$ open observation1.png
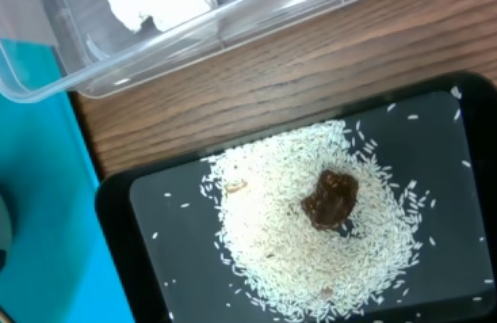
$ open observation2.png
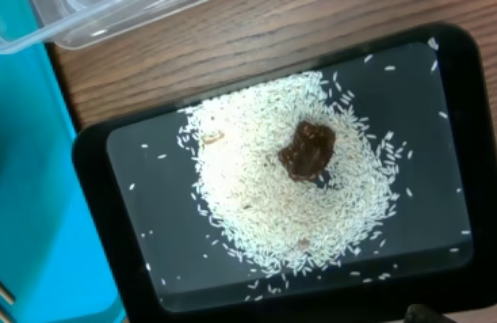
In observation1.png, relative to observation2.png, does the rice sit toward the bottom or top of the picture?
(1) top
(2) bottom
2
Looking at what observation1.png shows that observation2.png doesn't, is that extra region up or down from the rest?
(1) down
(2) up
2
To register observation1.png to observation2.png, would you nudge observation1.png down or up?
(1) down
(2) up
2
